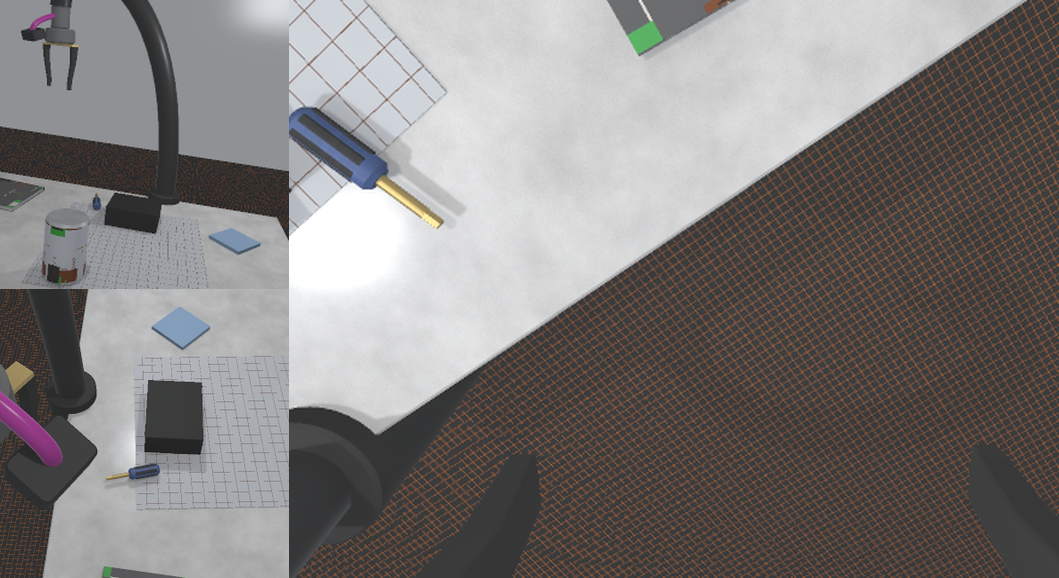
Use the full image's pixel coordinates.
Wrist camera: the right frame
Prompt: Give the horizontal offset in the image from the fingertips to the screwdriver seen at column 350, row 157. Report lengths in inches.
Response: 7.8 inches left

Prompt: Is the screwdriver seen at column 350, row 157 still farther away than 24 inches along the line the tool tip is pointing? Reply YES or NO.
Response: NO

